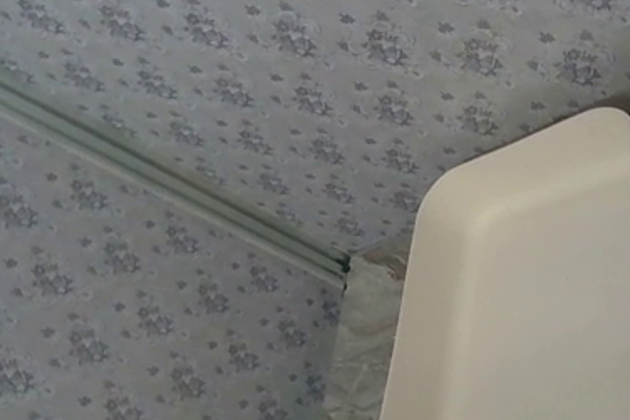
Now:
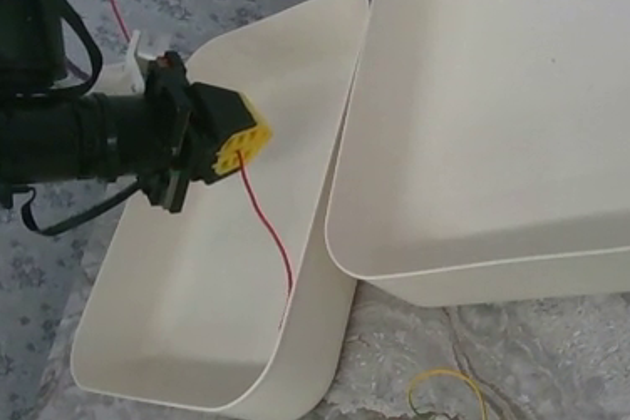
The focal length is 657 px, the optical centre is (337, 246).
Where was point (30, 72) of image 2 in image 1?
moved
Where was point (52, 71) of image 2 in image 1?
moved
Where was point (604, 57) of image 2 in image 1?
out of view
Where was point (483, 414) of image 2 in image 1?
out of view
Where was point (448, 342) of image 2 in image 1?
out of view
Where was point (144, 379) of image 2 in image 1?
out of view
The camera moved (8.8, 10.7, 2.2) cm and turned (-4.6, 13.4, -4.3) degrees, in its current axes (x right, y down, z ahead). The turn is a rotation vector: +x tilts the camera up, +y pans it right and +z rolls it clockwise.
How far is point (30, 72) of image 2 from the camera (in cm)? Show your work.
Match in image 1: it moved, so can't triangulate
Estimated depth ~ 39.3 cm
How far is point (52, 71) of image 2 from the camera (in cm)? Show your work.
Match in image 1: it moved, so can't triangulate
Estimated depth ~ 40.4 cm
